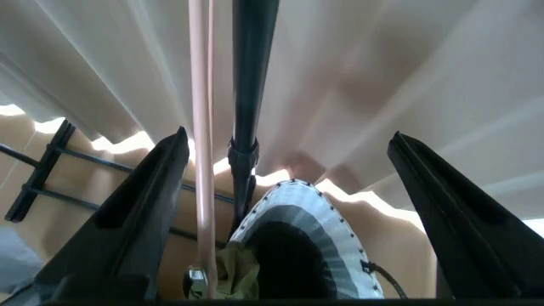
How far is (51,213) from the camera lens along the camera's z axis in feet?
3.138

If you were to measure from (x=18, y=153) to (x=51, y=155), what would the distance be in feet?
0.344

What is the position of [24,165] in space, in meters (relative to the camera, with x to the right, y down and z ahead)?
(-0.880, 0.041, 0.983)

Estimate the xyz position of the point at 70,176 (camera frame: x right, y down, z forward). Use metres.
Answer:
(-0.717, 0.081, 0.992)

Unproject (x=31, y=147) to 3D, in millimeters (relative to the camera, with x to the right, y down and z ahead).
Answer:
(-868, -24, 998)

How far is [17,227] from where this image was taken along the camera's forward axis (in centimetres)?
93.4

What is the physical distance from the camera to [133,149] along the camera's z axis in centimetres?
103.2

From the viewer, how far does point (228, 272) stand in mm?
494

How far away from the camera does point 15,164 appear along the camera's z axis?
97.6cm

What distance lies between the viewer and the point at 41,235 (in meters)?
0.935

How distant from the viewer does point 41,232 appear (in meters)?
0.938

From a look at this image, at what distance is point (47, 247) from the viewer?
928mm

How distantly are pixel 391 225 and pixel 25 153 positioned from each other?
1388mm

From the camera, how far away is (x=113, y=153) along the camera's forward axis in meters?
1.023
